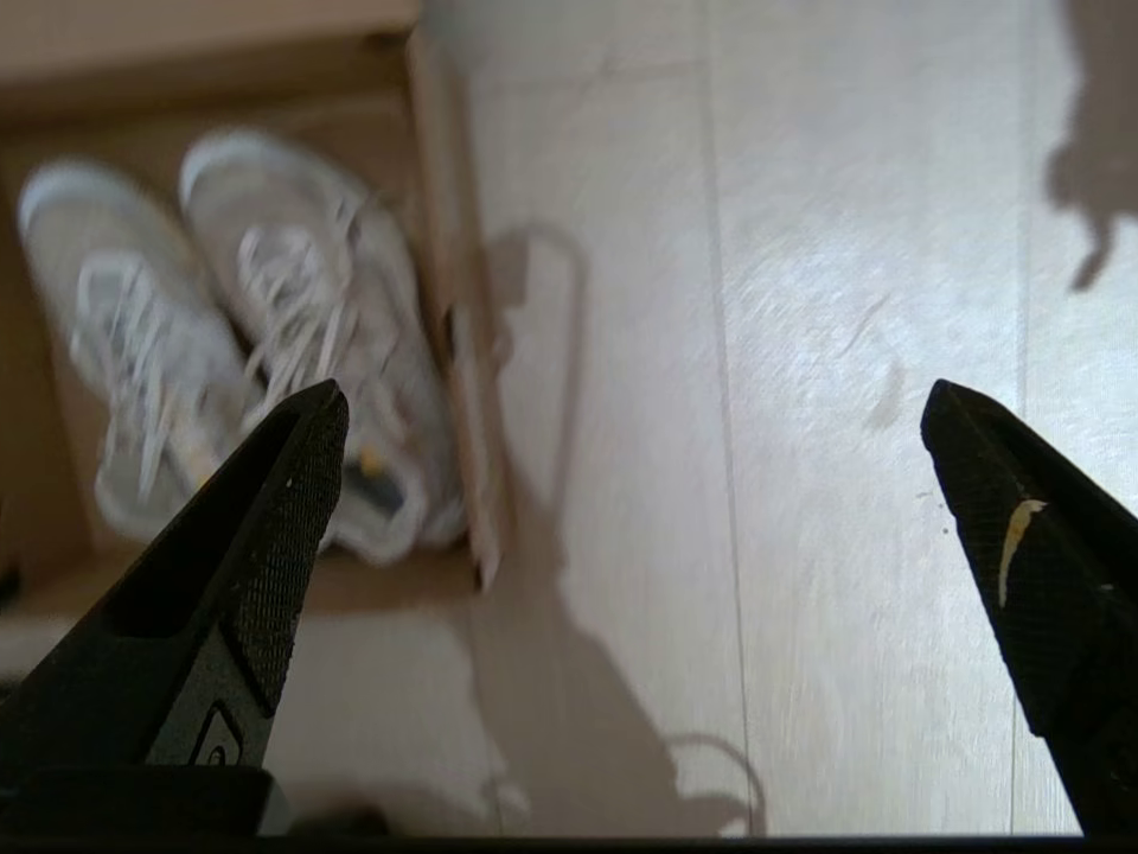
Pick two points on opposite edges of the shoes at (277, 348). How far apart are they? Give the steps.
Actual span ≈ 20.4 cm
Edges: (99, 394), (418, 313)
Span in pixels = sqrt((418 - 99)^2 + (394 - 313)^2) = 329 px
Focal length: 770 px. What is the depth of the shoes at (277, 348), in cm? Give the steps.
Depth = focal length * actual span / span in pixels = 770 * 20.4 / 329 = 47.7 cm
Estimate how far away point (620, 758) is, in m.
0.61
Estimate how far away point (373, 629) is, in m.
0.60
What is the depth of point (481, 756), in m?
0.62
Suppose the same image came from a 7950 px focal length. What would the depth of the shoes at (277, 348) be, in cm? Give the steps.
Depth = focal length * actual span / span in pixels = 7950 * 20.4 / 329 = 492.9 cm
